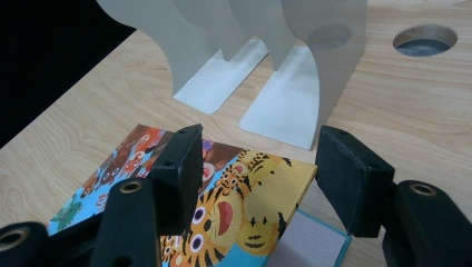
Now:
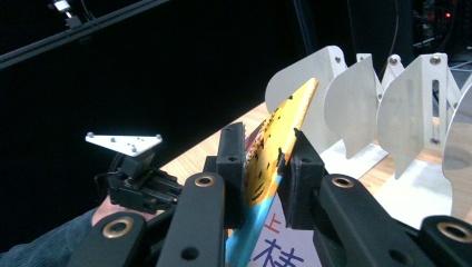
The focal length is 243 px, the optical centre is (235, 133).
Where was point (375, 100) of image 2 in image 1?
out of view
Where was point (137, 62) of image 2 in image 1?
out of view
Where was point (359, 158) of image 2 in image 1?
[242, 58]
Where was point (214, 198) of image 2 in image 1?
on the gripper
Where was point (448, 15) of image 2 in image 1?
out of view
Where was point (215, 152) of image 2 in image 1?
[90, 92]
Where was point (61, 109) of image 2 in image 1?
out of view
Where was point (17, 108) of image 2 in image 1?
out of view
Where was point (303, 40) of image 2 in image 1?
out of view
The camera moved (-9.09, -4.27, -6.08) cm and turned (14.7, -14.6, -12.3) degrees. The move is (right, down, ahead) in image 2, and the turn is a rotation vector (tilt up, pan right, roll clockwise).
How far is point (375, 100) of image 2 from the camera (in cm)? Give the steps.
In image 1: out of view, so can't triangulate
Estimated depth ~ 34.5 cm
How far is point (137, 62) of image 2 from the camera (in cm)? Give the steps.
In image 1: out of view, so can't triangulate
Estimated depth ~ 101.0 cm
